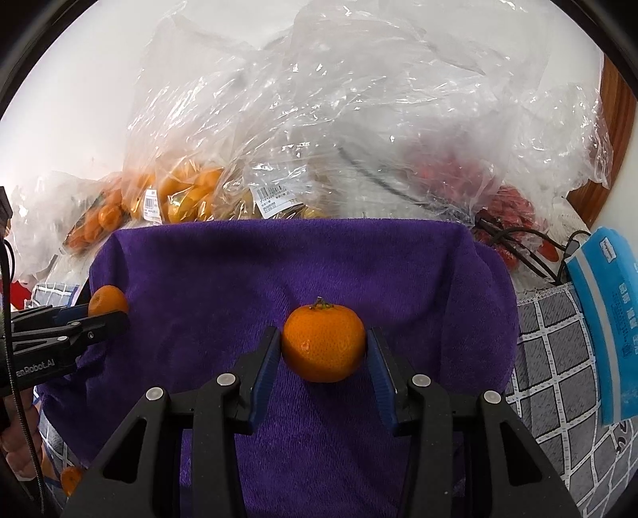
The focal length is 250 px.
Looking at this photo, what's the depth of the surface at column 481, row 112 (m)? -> 0.094
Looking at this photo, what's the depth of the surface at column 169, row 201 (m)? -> 0.206
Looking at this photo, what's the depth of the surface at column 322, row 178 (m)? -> 0.178
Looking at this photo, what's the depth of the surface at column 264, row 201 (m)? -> 0.188
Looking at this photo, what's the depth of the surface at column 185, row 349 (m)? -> 0.144
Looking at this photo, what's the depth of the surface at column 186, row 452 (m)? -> 0.101
